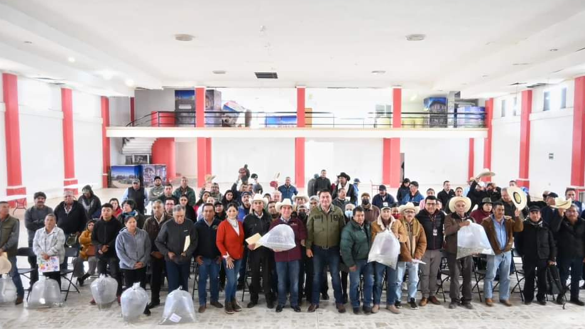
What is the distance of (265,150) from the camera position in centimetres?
2291

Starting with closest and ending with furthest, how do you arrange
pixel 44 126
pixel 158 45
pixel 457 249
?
1. pixel 457 249
2. pixel 158 45
3. pixel 44 126

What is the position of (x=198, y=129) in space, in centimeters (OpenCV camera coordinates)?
(-443, -167, 1842)

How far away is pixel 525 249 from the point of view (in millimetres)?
5523

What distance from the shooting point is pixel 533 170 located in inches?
641

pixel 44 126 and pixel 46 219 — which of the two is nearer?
pixel 46 219

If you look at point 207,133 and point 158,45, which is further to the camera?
point 207,133

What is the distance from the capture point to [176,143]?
93.3 feet

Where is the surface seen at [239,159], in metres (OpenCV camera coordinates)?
(-3.10, -0.31, 22.96)

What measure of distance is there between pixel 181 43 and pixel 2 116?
25.4 feet

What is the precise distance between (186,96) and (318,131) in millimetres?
10587

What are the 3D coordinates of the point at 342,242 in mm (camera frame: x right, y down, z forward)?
(651, 1018, 5093)

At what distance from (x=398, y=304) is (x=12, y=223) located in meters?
5.58

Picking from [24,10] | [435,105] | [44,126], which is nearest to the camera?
[24,10]

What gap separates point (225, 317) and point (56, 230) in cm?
268

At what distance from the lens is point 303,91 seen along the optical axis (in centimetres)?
1789

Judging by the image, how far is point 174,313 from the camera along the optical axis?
495 centimetres

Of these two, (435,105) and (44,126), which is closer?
(44,126)

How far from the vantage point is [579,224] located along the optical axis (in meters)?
5.45

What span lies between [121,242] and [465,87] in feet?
49.2

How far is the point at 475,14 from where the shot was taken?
8064 mm

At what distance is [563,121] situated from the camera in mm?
14333

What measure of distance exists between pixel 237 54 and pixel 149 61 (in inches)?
127
